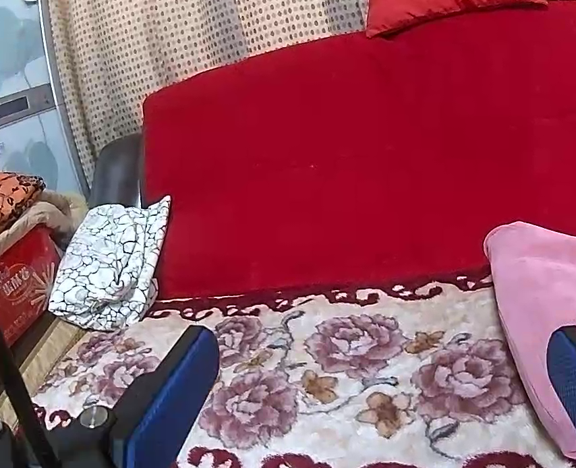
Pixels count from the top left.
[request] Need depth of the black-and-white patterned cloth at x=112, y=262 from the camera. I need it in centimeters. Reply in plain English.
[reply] 84.0 centimeters, roughly.
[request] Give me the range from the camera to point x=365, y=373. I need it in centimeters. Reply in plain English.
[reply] Somewhere near 48.8 centimeters.
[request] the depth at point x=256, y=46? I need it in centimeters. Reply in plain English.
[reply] 106.6 centimeters or so.
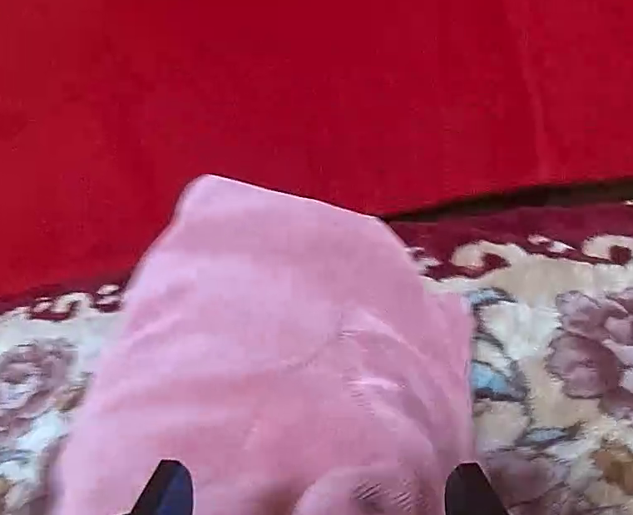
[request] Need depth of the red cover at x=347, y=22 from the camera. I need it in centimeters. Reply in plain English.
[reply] 48.2 centimeters, roughly.
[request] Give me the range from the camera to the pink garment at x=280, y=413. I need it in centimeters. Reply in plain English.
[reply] Somewhere near 17.3 centimeters.
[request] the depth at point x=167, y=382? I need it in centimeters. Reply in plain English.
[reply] 19.7 centimeters or so.
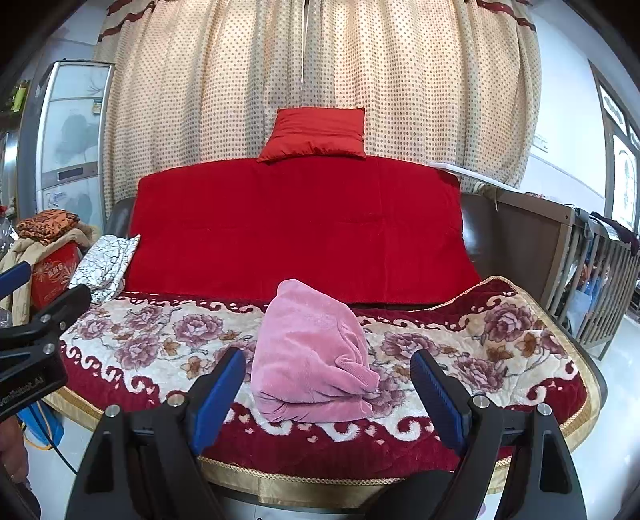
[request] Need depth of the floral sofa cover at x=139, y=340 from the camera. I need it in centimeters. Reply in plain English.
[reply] 46.6 centimeters, roughly.
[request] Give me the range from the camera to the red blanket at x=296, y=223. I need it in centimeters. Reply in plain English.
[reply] Somewhere near 77.6 centimeters.
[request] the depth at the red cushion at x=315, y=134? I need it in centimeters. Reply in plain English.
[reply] 82.1 centimeters or so.
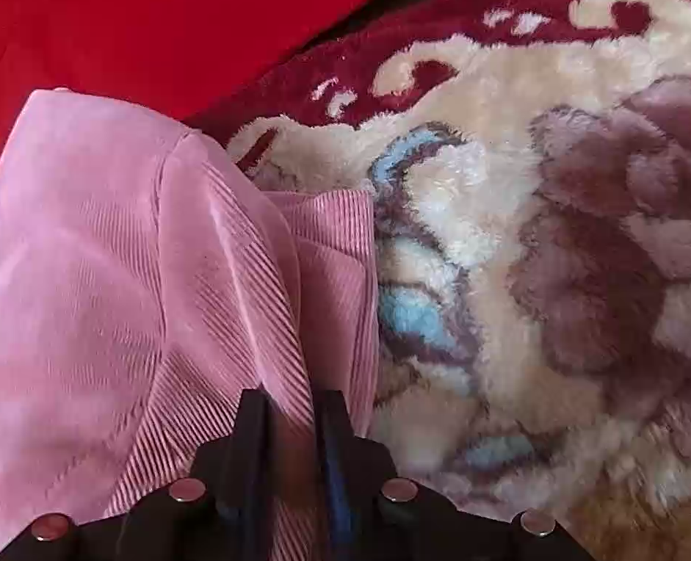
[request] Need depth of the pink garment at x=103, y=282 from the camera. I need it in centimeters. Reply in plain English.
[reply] 12.6 centimeters, roughly.
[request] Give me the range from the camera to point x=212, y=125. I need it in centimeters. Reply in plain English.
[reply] Somewhere near 29.6 centimeters.
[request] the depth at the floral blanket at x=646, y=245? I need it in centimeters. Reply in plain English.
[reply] 10.4 centimeters or so.
